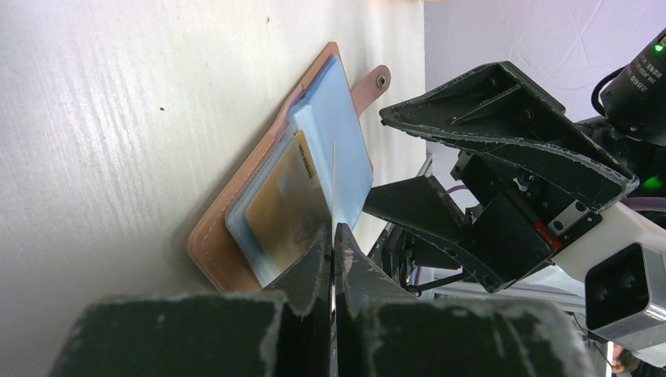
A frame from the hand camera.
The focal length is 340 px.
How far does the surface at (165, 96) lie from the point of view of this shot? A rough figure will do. 4 inches
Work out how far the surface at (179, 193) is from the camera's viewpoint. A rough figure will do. 4 inches
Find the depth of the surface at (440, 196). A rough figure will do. 10 inches
